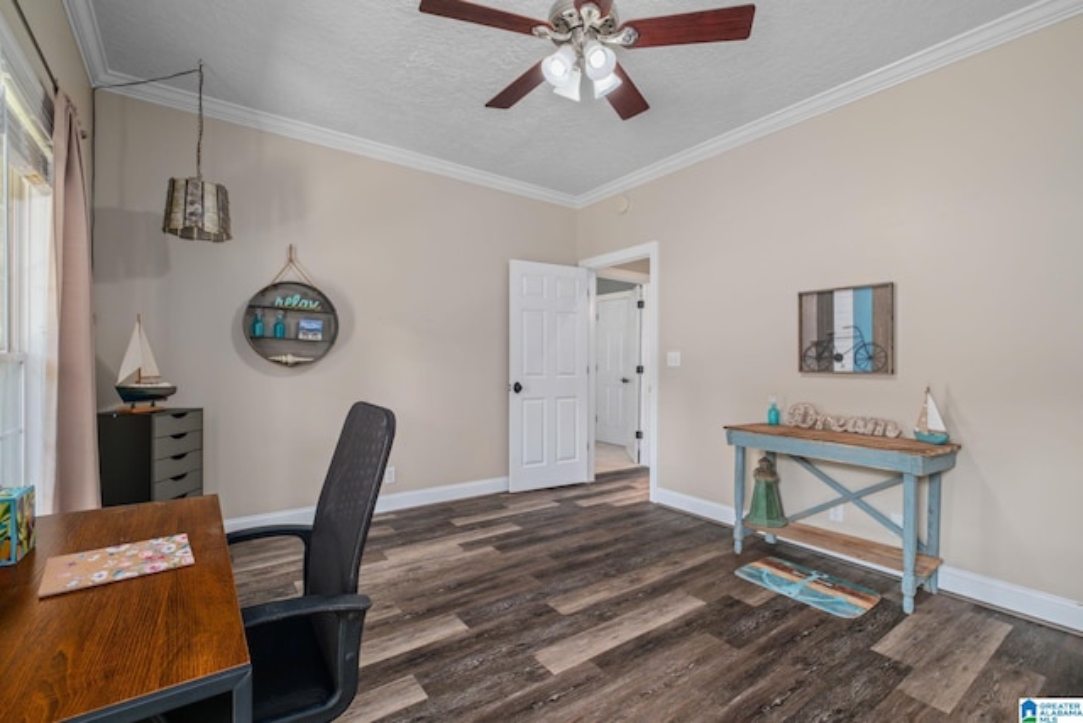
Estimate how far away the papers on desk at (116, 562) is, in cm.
107.8
